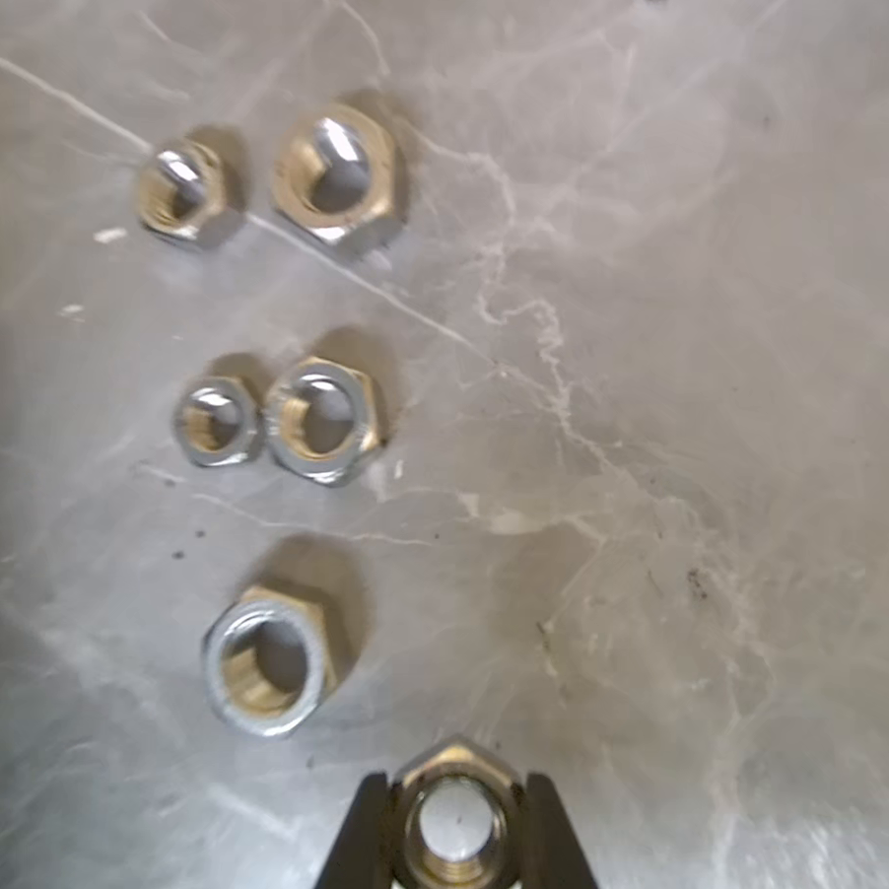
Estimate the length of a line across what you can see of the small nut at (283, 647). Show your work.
Physical size ≈ 2.7 cm
Endpoints: (217, 713), (323, 608)
Apparent size = √((323 − 217)² + (713 − 608)²) = 149 px
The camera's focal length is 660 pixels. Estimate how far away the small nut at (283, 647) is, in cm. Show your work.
Depth = focal length × physical size ÷ apparent size = 660 × 2.7 ÷ 149 = 12.0 cm
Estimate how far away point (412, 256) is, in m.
0.14
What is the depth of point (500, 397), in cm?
13.3
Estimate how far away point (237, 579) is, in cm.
13.6
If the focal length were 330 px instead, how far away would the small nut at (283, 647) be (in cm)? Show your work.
Depth = focal length × physical size ÷ apparent size = 330 × 2.7 ÷ 149 = 6.0 cm
